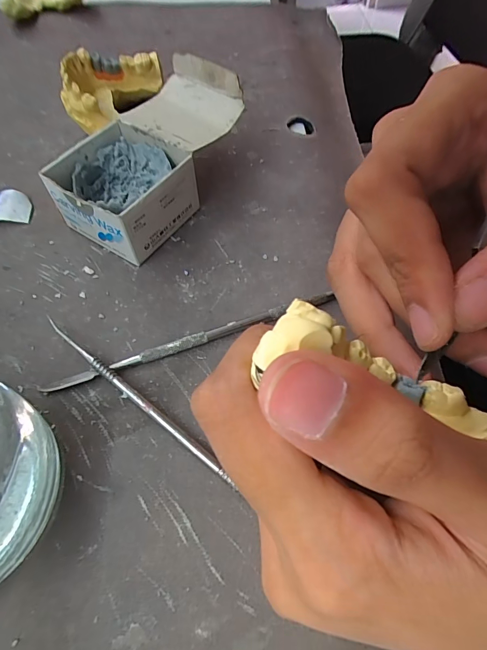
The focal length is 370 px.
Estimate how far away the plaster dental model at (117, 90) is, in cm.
24.2
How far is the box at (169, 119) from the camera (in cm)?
20.2
